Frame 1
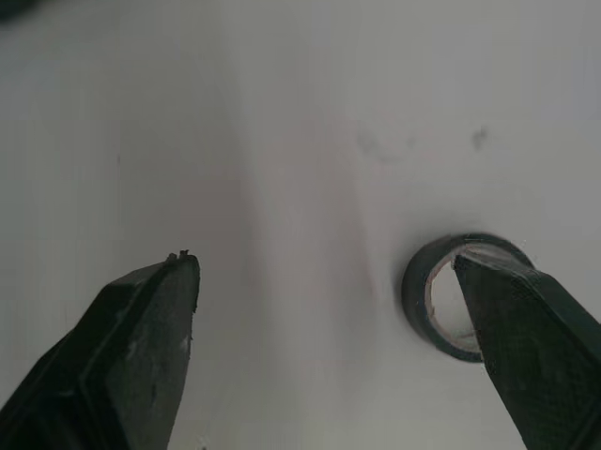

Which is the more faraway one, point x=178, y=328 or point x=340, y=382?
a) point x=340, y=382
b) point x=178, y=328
a

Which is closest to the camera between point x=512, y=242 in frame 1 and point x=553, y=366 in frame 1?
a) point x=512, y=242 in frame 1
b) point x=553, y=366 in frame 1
b

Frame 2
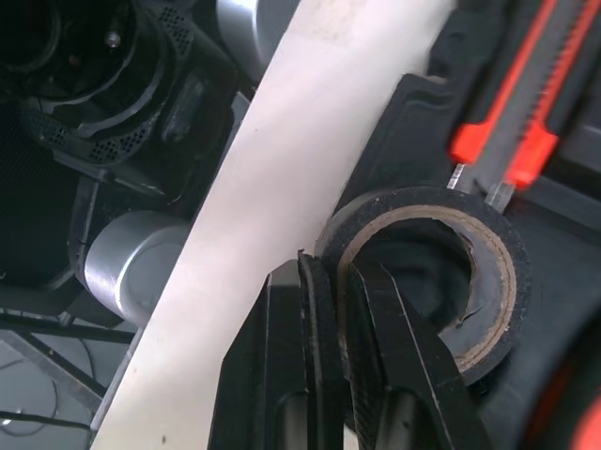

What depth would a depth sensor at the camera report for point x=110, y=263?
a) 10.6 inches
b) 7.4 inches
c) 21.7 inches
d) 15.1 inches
a

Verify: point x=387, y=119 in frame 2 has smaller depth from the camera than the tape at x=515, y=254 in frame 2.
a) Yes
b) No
b

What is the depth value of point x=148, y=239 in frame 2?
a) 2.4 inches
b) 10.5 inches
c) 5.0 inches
b

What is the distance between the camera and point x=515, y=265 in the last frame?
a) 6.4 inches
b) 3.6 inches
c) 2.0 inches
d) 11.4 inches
b

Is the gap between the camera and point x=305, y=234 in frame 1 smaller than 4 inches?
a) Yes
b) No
b

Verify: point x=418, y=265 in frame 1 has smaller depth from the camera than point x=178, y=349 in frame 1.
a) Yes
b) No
b

